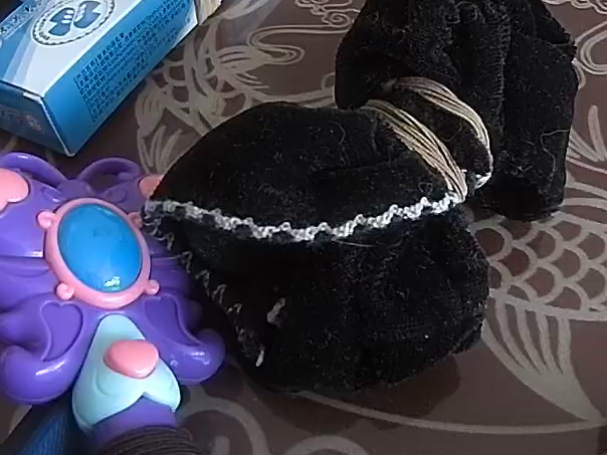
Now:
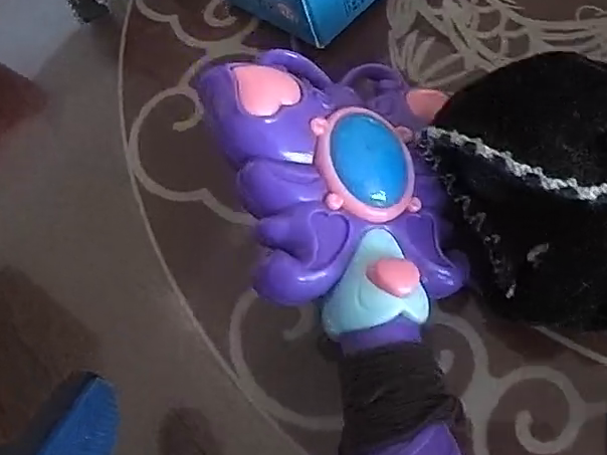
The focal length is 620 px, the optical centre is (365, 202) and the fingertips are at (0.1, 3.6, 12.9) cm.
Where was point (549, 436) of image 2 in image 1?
out of view
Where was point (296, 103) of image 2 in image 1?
[24, 199]
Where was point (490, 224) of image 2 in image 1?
[232, 294]
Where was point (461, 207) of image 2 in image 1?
[203, 283]
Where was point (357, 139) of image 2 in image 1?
[86, 227]
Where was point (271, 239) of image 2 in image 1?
[7, 336]
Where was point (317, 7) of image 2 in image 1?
[59, 113]
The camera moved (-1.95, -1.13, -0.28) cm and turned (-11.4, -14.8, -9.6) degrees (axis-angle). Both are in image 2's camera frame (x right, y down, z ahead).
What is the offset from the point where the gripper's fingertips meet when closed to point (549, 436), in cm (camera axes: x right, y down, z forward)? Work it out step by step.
In image 1: out of view, so can't triangulate
Depth ≈ 11.4 cm
Right of the camera ≈ 3.7 cm
Down from the camera ≈ 4.7 cm
From the fingertips = (right, down, depth) - fingertips = (3.7, 4.7, 11.4) - (0.1, 3.6, 12.9) = (3.6, 1.1, -1.5) cm
Is that point where the fingertips would close? maybe
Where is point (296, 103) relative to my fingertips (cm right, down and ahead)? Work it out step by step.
In image 1: (24, 199)
Lens distortion: too large to triangulate
Depth ≈ 11.2 cm
Right of the camera = (x - centre x) · depth / focal length = (296 - 365) · 11.2 / 620 = -1.2 cm
Down from the camera = (y - centre y) · depth / focal length = (103 - 202) · 11.2 / 620 = -1.8 cm
From the fingertips = (right, down, depth) - fingertips = (-1.2, -1.8, 11.2) - (0.1, 3.6, 12.9) = (-1.3, -5.4, -1.7) cm
Is that point where the fingertips would close? no
